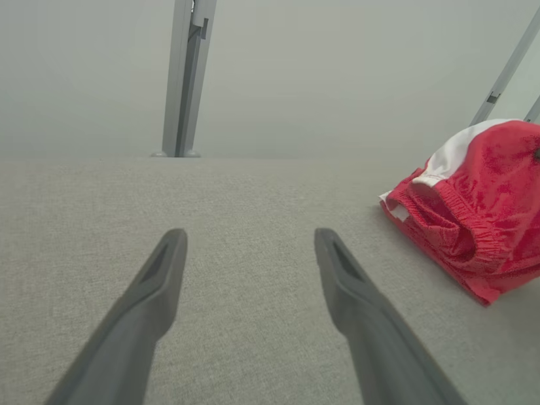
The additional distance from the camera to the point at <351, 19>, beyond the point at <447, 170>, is 35.4 cm.
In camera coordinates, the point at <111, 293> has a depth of 19.2 cm.
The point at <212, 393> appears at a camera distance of 16.3 cm.
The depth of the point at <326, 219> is 33.1 cm.
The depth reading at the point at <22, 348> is 15.3 cm.
